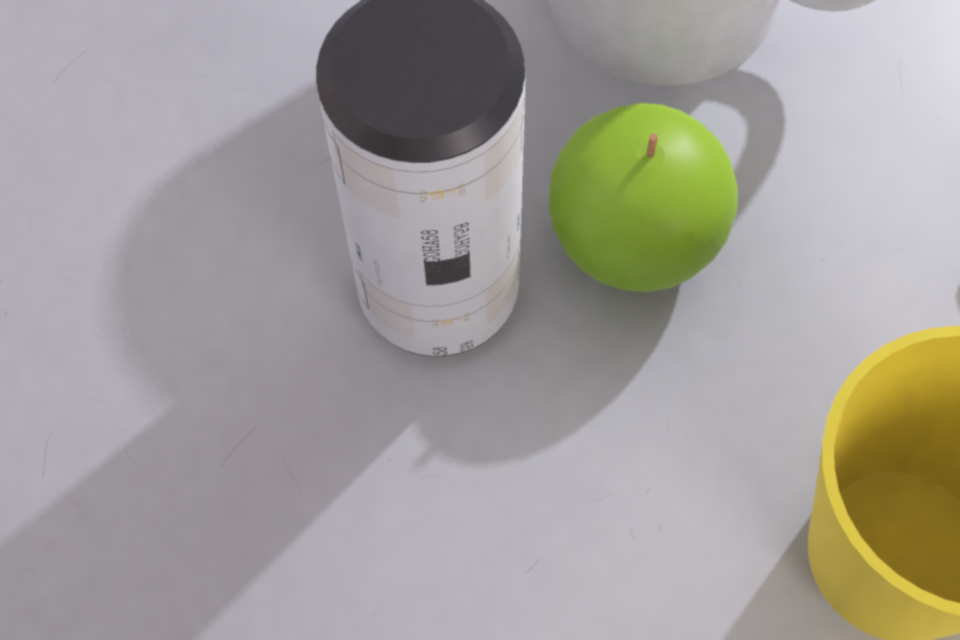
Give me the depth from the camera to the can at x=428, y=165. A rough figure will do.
Close to 37 cm.
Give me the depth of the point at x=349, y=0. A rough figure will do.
Close to 55 cm.
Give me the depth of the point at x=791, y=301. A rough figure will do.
Close to 50 cm.
